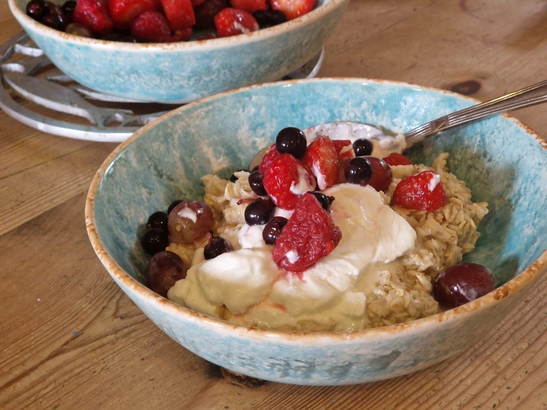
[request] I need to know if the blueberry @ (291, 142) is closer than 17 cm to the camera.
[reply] nope
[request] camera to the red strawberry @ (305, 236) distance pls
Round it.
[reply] about 25 cm
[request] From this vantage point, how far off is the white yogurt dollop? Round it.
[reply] about 25 cm
